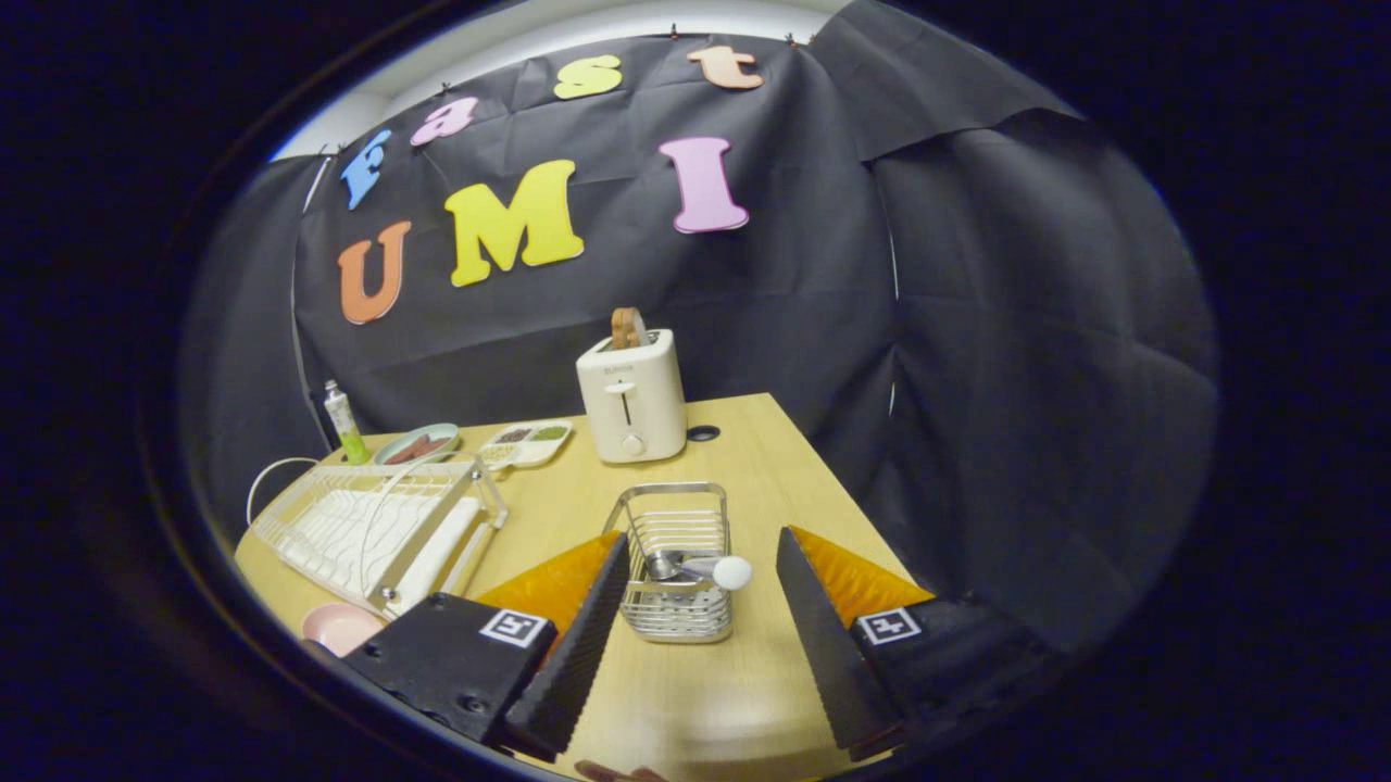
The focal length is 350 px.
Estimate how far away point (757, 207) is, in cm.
66.0
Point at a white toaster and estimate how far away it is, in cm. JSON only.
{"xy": [630, 378], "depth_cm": 40.0}
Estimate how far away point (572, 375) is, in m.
0.733
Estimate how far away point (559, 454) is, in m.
0.502
